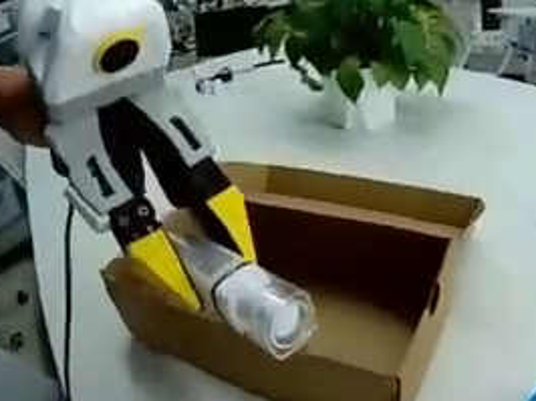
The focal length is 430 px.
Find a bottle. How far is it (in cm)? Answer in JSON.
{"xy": [264, 309], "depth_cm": 18.1}
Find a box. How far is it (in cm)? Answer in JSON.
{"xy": [369, 246], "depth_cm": 40.5}
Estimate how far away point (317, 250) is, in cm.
44.6
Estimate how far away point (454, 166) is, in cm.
63.6
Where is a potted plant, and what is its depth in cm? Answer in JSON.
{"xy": [369, 41], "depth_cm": 64.7}
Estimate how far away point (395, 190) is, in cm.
52.0
